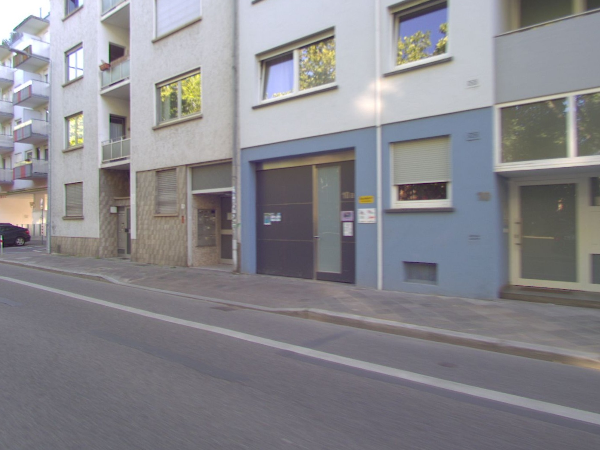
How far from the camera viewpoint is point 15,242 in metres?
25.7

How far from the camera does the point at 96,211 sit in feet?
53.1

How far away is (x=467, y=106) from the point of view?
8108mm

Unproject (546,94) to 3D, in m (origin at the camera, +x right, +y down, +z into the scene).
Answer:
(4.05, -2.11, 7.51)

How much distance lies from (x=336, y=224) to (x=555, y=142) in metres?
4.49

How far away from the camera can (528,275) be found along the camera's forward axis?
28.6 feet

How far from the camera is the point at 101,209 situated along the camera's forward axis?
637 inches

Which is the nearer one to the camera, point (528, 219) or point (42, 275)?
point (528, 219)

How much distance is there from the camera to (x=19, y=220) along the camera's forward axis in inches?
1560

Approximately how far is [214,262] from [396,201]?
690 cm

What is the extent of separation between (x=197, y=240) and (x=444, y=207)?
24.9 feet

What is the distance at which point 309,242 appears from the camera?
34.8 ft

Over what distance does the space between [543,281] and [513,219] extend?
1.23 meters

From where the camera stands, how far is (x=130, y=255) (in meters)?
17.2

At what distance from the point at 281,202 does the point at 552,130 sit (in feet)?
19.4

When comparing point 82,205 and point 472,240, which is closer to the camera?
point 472,240

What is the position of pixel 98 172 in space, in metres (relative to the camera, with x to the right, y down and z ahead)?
(-7.93, -1.99, 16.10)

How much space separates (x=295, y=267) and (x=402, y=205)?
3219mm

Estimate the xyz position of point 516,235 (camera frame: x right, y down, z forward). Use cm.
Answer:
(415, 18, 876)

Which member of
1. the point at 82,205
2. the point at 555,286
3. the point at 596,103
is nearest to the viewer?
the point at 596,103

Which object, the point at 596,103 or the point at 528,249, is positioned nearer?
the point at 596,103

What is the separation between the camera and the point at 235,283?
1069 centimetres

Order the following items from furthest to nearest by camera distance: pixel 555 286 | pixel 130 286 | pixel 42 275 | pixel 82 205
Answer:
pixel 82 205, pixel 42 275, pixel 130 286, pixel 555 286
